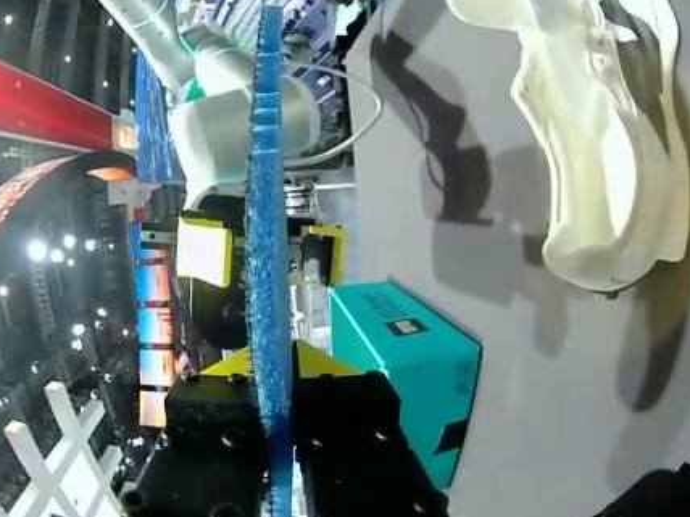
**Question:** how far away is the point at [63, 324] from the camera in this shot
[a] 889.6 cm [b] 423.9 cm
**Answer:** [b]

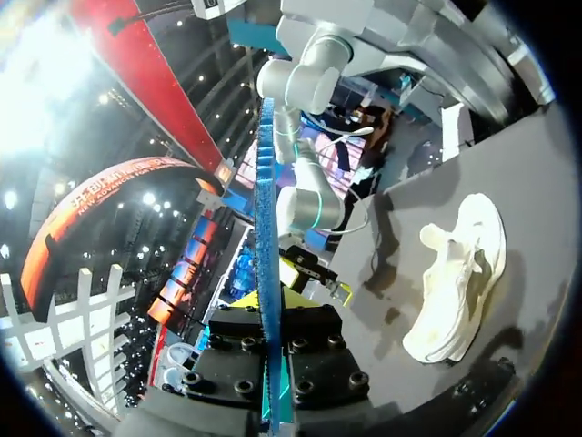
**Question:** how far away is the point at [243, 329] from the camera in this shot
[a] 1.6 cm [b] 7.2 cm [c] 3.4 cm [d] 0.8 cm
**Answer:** [b]

